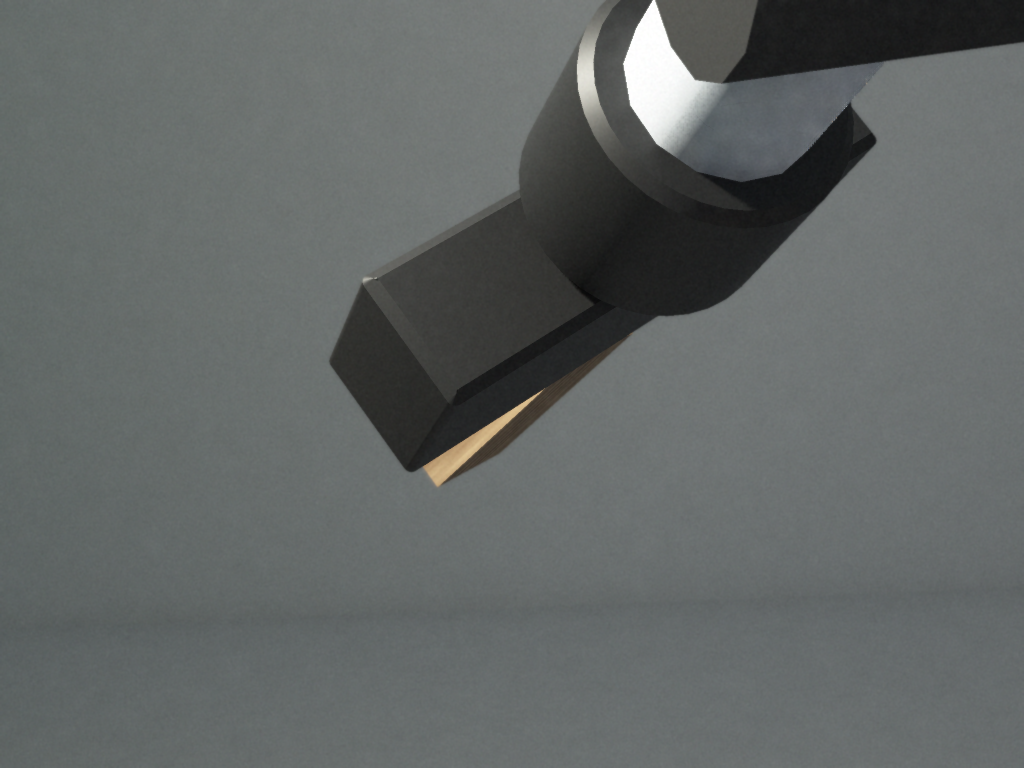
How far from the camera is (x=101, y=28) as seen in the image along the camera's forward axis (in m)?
3.144

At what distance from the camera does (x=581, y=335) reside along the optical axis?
1.333ft

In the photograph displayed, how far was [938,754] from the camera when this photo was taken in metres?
2.557

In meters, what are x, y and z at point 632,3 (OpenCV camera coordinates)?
(0.028, -0.090, 0.365)

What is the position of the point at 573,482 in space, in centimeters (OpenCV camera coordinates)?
(12.9, 20.7, 324.8)

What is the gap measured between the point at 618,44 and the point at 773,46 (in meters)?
0.083

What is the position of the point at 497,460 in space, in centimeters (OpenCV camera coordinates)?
(-3.1, 16.1, 326.2)

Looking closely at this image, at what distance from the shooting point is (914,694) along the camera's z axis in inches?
108.91

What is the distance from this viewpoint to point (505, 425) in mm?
515

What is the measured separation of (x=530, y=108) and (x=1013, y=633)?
1.378m

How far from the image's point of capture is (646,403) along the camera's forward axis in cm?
317.6

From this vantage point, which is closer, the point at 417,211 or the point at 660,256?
the point at 660,256

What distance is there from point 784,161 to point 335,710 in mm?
2732

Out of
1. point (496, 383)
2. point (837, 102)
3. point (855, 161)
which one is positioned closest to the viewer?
point (837, 102)

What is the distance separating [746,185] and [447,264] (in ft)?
0.263

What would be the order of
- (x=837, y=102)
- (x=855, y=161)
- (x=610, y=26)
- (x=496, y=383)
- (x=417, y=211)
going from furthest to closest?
(x=417, y=211) > (x=855, y=161) > (x=496, y=383) > (x=610, y=26) > (x=837, y=102)

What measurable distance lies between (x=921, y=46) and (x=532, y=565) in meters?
3.050

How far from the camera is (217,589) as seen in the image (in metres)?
3.451

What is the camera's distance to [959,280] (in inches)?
118.40

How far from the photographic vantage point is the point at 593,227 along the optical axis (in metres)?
0.372

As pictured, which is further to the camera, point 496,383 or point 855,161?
point 855,161

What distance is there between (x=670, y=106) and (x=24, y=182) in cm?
312.9

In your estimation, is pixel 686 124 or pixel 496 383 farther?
pixel 496 383
